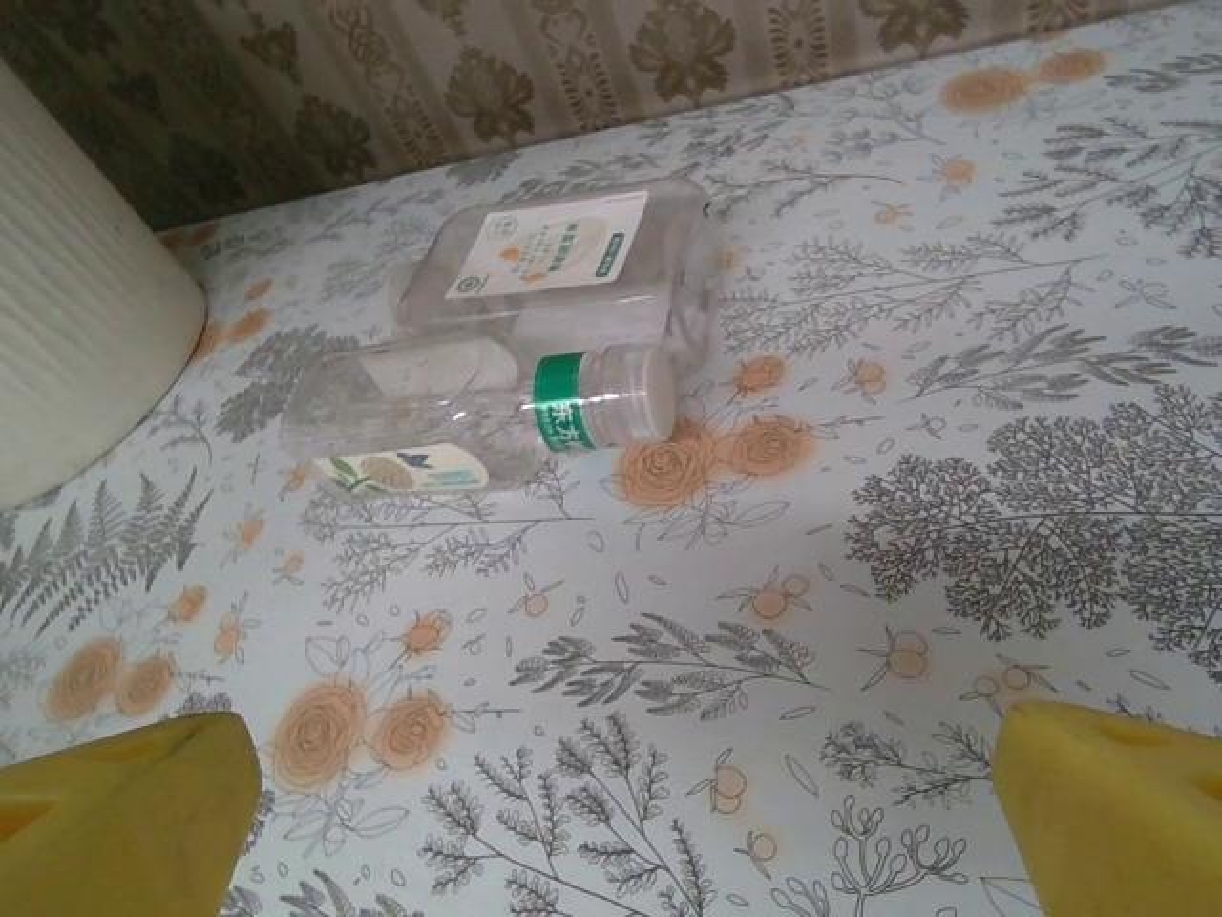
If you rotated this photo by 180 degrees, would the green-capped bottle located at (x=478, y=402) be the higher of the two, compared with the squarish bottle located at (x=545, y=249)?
yes
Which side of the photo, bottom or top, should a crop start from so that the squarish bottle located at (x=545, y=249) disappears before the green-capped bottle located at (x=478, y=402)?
top
